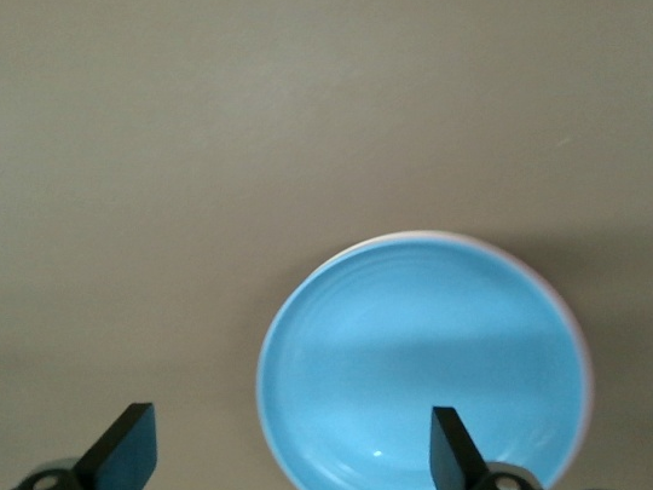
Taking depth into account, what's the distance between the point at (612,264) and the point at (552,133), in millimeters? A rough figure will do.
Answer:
Roughly 92 millimeters.
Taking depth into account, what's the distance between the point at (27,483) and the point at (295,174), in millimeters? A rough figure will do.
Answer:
Roughly 242 millimeters.
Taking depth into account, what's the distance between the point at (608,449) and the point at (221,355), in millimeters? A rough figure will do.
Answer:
Roughly 279 millimeters.
